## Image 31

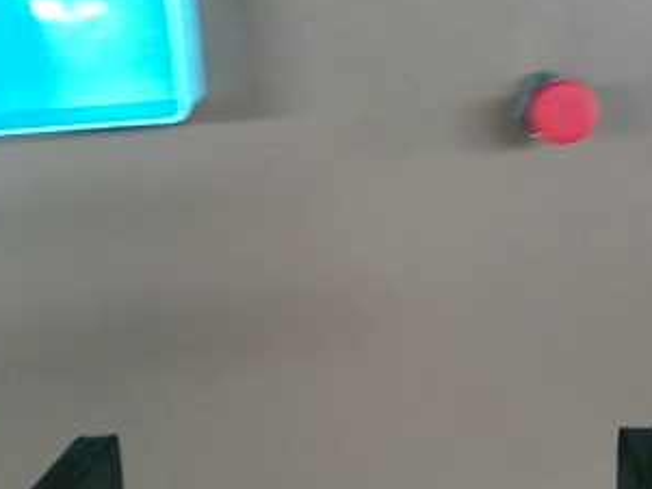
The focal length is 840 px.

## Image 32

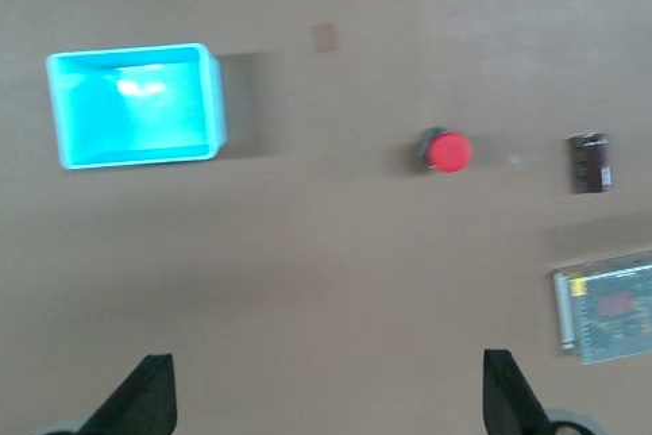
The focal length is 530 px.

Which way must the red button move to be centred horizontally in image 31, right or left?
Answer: left
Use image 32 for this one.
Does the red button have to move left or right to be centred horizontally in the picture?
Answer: left
